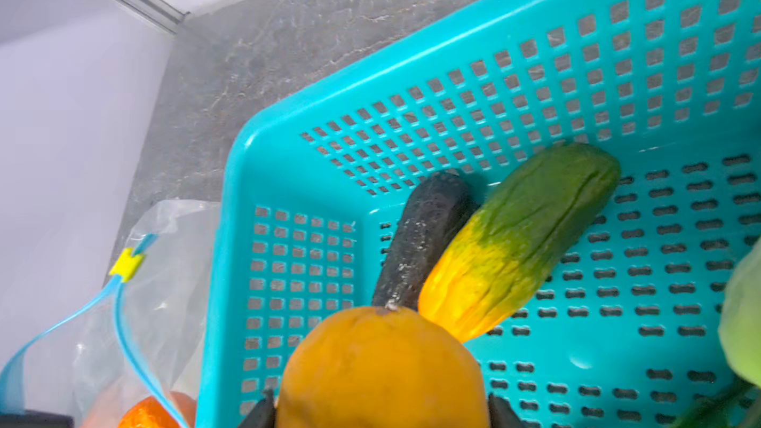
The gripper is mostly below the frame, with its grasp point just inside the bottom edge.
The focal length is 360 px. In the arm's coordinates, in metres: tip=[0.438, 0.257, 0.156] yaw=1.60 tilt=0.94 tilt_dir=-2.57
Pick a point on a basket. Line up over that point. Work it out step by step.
Basket: at (471, 71)
Going straight down, the gripper lands at: (375, 419)
Offset right in the image: about 0.017 m
Offset up in the image: about 0.124 m
Image right, in the arm's axes = (cos(yaw), sin(yaw)) = (cos(1.60), sin(1.60)) = (-0.029, 1.000)
Image up, in the arm's axes = (-sin(yaw), cos(yaw)) = (-1.000, -0.029)
Move = offset right * image right + offset up * image up = 0.017 * (-0.029, 1.000) + 0.124 * (-1.000, -0.029) = (-0.124, 0.013) m
Goal = tip + move = (0.438, 0.257) + (-0.124, 0.013) = (0.314, 0.270) m
Length of the move = sqrt((-0.124)^2 + 0.013^2) = 0.125 m
Lined up already (within 0.02 m)? 0.125 >= 0.02, so no
